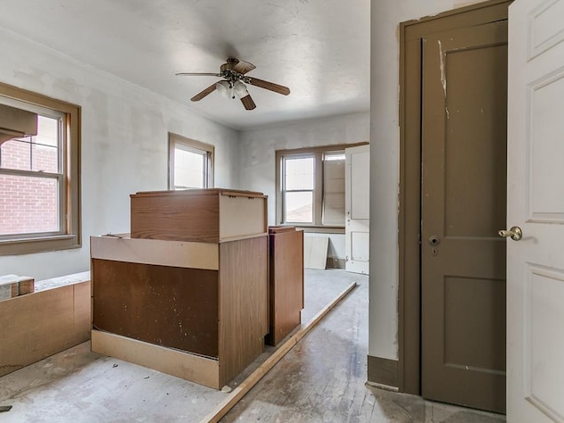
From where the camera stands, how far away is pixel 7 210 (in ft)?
9.52

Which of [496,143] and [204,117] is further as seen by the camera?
[204,117]

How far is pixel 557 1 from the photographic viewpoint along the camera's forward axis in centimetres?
120

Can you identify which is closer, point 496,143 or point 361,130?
point 496,143

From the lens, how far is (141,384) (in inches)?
72.0

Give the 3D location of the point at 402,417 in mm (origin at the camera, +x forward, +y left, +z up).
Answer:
(1540, -621, -1055)

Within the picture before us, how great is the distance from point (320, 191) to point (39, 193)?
13.8 ft

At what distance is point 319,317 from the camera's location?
9.53 ft

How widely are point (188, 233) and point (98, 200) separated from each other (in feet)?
8.12

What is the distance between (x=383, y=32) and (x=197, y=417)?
235 centimetres

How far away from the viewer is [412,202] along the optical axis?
1719mm

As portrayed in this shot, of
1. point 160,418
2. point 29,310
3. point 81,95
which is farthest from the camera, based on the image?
point 81,95

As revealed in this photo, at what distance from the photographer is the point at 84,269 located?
3.51 meters

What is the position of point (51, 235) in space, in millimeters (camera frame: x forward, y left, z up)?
(3224, 2453, -252)

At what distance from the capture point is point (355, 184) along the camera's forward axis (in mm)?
5146

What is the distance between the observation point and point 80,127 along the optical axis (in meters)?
3.43

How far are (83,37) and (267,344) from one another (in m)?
3.29

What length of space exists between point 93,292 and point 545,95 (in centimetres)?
286

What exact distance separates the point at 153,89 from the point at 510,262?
4430 millimetres

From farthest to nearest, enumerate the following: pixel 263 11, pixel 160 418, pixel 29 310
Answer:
pixel 263 11
pixel 29 310
pixel 160 418

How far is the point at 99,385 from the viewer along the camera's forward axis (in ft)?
5.95

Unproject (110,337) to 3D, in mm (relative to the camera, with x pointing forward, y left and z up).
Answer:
(2144, 1217, -895)

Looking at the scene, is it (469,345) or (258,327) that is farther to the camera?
(258,327)
